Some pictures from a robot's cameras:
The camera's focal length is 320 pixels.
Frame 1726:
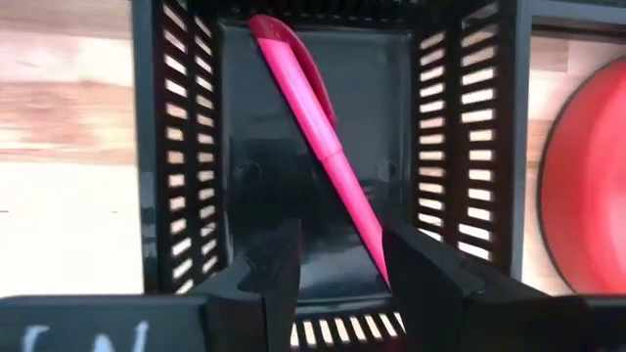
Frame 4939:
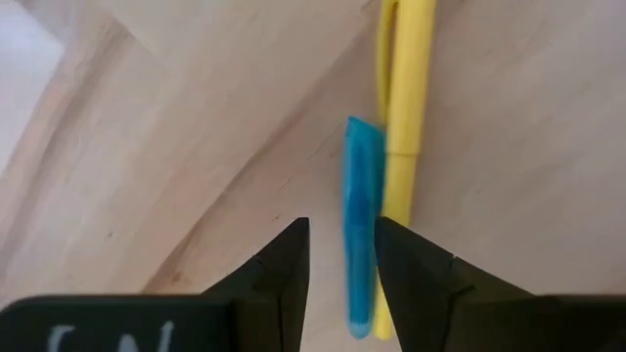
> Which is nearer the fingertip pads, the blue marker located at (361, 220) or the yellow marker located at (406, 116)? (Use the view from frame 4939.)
Looks like the blue marker.
